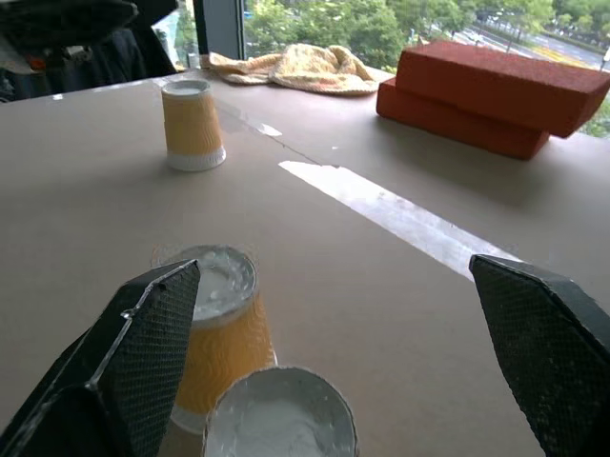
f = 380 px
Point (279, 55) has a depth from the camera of twenty-nine inches.
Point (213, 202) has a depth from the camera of fifteen inches.
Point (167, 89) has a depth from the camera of sixteen inches.
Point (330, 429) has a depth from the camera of five inches.
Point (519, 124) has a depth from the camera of eighteen inches.
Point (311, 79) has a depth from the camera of twenty-six inches.
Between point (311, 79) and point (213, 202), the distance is sixteen inches.
